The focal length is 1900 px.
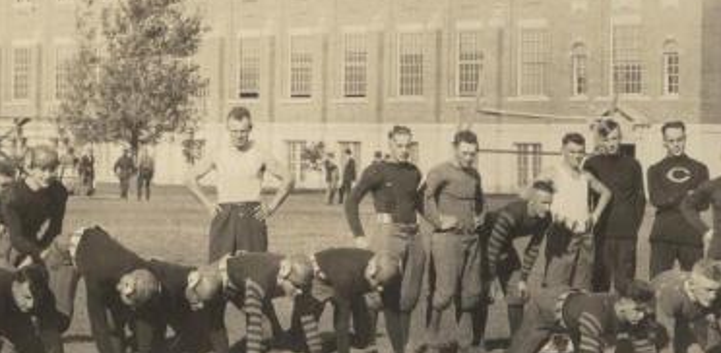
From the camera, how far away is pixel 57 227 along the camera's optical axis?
15.2 meters

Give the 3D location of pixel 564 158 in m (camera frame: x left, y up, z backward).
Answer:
(-1.83, 0.16, -16.97)

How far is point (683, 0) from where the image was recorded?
217 feet

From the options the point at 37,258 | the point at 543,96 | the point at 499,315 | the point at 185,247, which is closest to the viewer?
the point at 37,258

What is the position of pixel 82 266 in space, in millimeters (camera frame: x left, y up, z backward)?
(2141, -693, -14686)

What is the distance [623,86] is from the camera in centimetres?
6814

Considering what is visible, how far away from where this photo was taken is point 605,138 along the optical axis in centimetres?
1719

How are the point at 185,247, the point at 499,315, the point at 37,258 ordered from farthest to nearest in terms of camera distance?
1. the point at 185,247
2. the point at 499,315
3. the point at 37,258

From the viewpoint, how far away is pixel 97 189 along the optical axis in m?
70.4

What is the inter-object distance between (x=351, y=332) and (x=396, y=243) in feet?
4.12

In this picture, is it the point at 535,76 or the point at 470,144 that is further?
the point at 535,76

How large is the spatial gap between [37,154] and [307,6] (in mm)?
62684

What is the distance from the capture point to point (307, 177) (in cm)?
7546

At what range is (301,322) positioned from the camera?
15747 mm

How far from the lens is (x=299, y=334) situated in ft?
53.9

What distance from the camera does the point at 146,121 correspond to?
203 ft

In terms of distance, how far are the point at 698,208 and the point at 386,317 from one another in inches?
120

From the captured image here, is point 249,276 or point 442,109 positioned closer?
point 249,276

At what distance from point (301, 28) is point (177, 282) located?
63142mm

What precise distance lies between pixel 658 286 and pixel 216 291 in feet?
11.5

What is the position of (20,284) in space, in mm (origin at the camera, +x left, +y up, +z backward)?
(2520, -796, -14149)

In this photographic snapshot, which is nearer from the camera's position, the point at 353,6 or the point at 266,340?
the point at 266,340

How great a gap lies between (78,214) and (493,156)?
26.5 m
